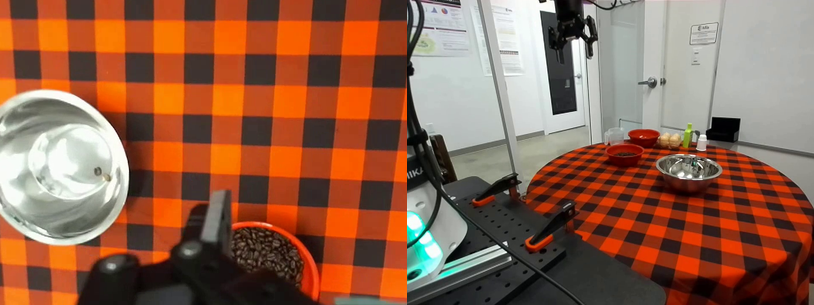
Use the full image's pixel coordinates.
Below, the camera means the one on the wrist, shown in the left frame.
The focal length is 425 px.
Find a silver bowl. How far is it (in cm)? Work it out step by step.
Position in the image: (19, 181)
Edges: (1, 105), (106, 230)
Span in pixels = √((106 − 1)² + (230 − 105)²) = 163 px
Physical span ≈ 20.1 cm
Depth = focal length × physical span / span in pixels = 425 × 20.1 / 163 = 52.4 cm
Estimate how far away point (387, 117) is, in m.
0.537
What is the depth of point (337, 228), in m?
0.575
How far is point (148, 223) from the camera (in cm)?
61.0
